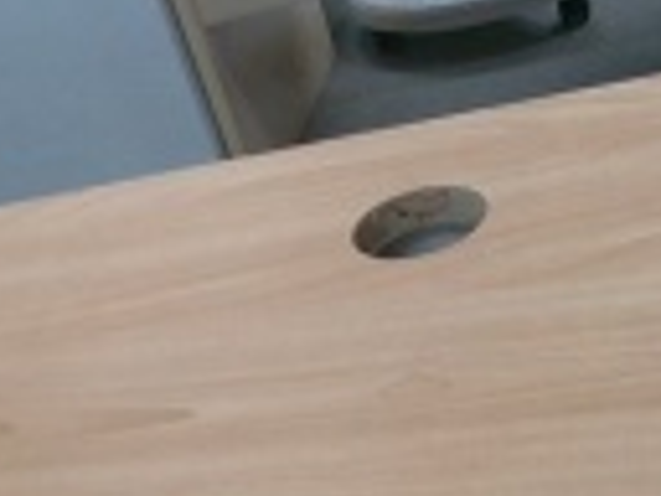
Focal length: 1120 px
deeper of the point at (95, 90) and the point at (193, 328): point at (95, 90)
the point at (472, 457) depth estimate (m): 0.314
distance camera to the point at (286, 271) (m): 0.428
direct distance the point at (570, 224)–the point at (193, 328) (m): 0.134
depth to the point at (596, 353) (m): 0.339
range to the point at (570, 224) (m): 0.401
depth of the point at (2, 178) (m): 1.844
